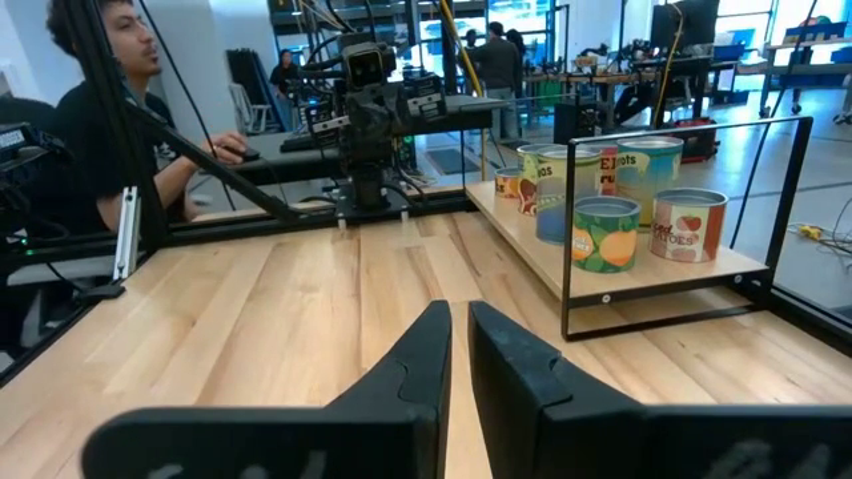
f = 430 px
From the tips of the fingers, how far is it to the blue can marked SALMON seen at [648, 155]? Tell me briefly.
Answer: 43.8cm from the fingertips.
